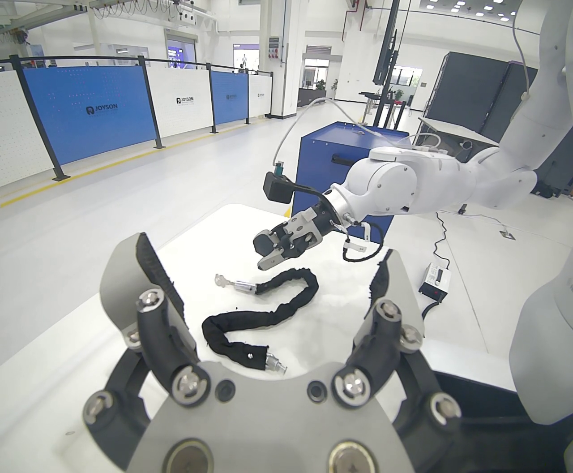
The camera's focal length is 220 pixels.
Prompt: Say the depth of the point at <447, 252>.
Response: 1592mm

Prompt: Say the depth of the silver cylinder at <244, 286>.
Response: 461mm

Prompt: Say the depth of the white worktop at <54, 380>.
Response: 258mm

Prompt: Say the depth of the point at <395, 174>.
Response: 310mm

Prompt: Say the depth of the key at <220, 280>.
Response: 481mm

